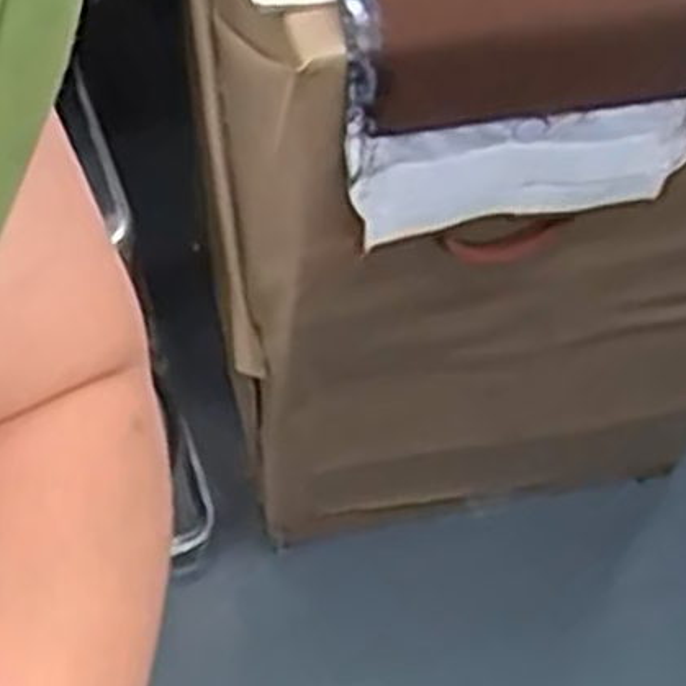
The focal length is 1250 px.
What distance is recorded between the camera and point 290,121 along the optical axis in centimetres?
75.9

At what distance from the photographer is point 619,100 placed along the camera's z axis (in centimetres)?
79.1

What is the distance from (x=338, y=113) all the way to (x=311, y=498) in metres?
0.545

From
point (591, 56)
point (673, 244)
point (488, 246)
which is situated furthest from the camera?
point (673, 244)

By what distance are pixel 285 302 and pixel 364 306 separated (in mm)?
64

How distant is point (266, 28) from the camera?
29.97 inches

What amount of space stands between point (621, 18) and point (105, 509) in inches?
22.98

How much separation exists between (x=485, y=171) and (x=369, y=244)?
0.090 meters

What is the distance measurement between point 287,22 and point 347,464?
0.541m

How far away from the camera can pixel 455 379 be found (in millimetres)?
1096

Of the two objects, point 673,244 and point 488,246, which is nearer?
point 488,246

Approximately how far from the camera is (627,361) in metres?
1.139

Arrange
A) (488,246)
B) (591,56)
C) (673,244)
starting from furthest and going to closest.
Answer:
(673,244), (488,246), (591,56)

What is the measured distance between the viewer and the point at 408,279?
3.014ft

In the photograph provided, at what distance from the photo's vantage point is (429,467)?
1.237m

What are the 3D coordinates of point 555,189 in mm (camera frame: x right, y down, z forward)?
(144, -104, 845)

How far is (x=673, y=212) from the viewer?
91.6 cm

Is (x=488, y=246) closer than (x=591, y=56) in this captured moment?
No

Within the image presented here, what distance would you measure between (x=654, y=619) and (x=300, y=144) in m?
0.936

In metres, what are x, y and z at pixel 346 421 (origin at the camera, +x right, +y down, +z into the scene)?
(0.003, 0.069, 1.101)

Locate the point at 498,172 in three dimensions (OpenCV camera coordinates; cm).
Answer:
(10.2, -11.2, 82.1)

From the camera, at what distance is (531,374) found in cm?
111.1
